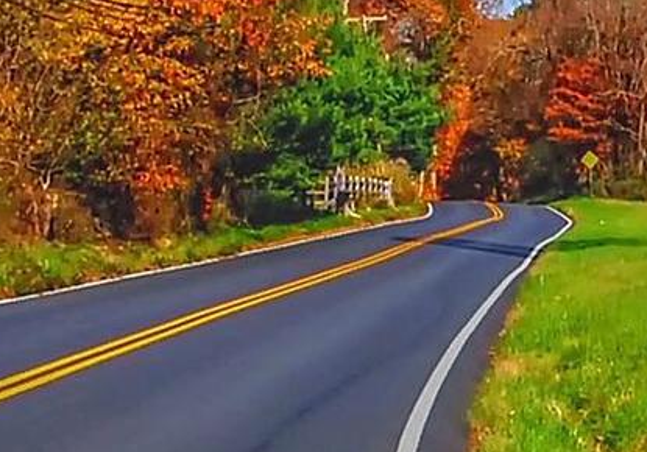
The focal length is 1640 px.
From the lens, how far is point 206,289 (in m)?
27.0

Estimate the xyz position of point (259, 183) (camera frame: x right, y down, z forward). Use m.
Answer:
(-1.91, -1.28, 49.13)

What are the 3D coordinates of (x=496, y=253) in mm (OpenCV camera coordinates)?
(4164, 648, 39874)

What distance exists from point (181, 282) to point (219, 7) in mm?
11161

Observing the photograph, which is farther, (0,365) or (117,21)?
(117,21)

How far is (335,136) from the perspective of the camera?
48503 millimetres

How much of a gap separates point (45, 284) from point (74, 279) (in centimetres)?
153

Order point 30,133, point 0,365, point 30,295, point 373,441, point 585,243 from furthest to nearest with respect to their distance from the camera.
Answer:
point 585,243 > point 30,133 > point 30,295 > point 0,365 > point 373,441

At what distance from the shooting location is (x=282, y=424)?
13.0m

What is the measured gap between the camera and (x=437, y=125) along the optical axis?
70023 millimetres

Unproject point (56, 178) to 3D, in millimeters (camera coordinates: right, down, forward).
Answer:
(-6092, -1083, 37370)

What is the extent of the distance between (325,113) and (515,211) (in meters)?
24.8

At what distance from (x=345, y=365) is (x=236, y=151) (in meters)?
28.9

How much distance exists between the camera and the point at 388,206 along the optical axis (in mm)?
71532

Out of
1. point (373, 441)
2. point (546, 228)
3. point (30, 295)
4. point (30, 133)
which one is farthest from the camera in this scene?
point (546, 228)

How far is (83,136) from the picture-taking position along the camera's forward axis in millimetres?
34882

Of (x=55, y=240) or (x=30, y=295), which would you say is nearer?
(x=30, y=295)

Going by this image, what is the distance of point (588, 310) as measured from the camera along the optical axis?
2150 centimetres

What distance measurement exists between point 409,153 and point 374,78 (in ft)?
81.8

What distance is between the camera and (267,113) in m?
44.9

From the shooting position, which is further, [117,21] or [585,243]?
[585,243]

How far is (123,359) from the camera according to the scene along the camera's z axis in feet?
55.0

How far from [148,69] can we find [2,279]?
9.76 m
